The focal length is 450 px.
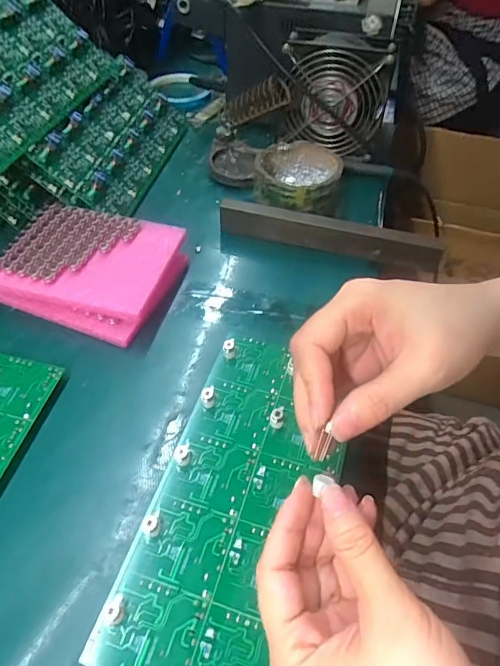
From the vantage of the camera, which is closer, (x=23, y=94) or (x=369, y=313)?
(x=369, y=313)

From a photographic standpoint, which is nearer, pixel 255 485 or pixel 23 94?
pixel 255 485

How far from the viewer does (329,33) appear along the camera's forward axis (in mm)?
497

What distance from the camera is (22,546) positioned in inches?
10.50

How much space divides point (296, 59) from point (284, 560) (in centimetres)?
48.8

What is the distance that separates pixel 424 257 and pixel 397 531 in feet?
0.81

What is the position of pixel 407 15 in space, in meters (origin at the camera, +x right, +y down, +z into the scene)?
(0.282, -0.569, 0.812)

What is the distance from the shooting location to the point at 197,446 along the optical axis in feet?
1.01

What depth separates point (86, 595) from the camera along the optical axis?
25.6 cm

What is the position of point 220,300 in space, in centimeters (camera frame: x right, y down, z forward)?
(-2.6, -2.9, 40.8)

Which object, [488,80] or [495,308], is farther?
[488,80]

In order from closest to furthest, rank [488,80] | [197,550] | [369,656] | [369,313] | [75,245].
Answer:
[369,656] < [369,313] < [197,550] < [75,245] < [488,80]

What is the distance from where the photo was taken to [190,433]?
314mm

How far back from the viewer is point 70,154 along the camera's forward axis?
1.454ft

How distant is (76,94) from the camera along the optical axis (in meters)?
0.46

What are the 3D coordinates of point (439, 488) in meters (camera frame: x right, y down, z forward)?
(0.170, 0.140, 0.406)

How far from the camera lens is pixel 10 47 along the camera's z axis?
0.42m

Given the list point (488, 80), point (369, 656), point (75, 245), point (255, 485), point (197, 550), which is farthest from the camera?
point (488, 80)

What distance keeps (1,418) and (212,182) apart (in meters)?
0.34

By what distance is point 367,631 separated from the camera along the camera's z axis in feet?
0.57

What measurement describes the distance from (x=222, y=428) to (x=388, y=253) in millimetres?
239

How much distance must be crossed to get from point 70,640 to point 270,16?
573 millimetres

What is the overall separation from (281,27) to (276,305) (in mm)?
322
